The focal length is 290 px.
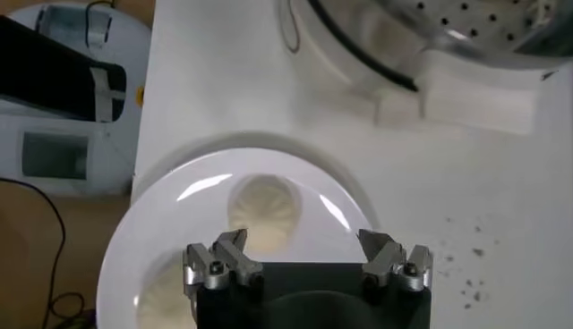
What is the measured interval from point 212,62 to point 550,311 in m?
0.554

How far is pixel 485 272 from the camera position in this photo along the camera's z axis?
387 millimetres

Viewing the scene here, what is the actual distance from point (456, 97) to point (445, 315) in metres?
0.321

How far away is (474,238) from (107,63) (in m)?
0.981

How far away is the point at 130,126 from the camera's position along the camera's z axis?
2.751ft

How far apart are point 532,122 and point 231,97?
301mm

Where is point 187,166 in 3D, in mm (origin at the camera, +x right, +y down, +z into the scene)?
(-114, 1, 327)

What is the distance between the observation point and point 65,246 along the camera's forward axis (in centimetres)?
97.4

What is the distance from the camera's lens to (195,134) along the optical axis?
0.362m

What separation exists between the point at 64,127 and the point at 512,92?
1003mm

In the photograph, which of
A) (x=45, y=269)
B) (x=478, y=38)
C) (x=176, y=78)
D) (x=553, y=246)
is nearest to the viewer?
(x=478, y=38)

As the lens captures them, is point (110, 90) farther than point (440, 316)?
Yes

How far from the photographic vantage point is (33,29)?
2.842ft

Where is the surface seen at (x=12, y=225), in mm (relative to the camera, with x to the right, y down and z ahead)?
(-966, 208, 1012)

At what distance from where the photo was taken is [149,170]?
35.2 centimetres

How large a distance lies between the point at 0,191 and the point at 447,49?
4.596 feet

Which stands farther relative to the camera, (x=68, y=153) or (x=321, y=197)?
(x=68, y=153)

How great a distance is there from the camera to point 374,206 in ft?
1.244

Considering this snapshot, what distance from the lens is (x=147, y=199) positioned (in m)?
0.320

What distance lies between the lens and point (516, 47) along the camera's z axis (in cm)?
25.6

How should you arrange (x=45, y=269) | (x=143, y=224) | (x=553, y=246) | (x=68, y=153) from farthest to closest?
1. (x=45, y=269)
2. (x=68, y=153)
3. (x=553, y=246)
4. (x=143, y=224)

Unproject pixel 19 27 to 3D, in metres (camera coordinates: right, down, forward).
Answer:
(-0.585, -0.300, 0.632)

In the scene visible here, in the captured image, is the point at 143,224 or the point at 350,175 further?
the point at 350,175
